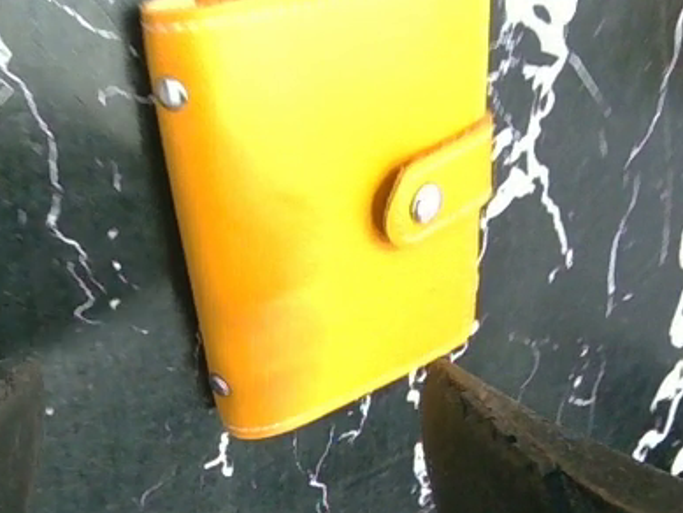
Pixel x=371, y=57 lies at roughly 0.16 metres from the camera.
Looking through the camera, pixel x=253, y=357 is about 0.18 metres away.
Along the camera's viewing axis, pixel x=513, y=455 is 0.10 metres out.
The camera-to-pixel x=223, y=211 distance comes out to 0.16 metres.
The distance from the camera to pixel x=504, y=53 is 0.21 metres.
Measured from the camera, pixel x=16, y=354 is 0.16 metres away.
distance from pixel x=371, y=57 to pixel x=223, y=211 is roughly 0.04 metres
